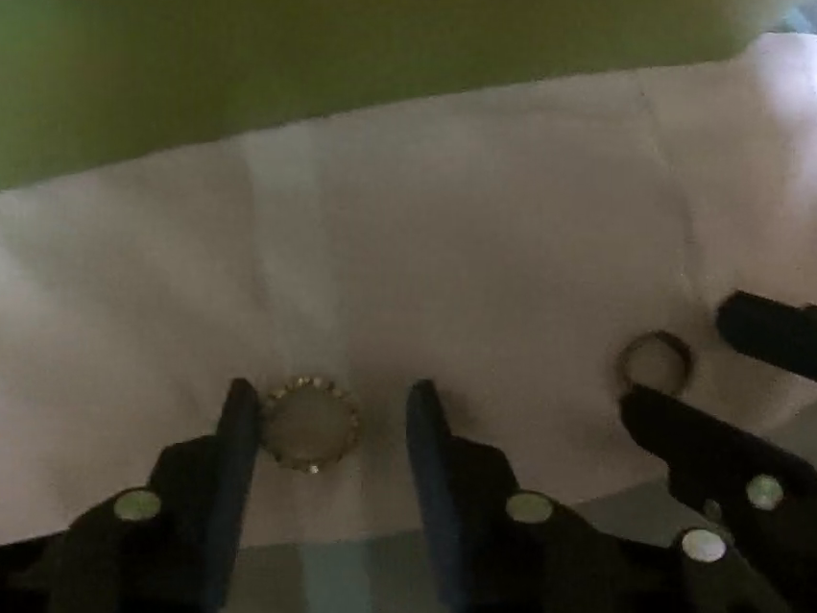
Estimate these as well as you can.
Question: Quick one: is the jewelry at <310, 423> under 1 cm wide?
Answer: No

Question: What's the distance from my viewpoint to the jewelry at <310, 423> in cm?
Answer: About 12.8 cm

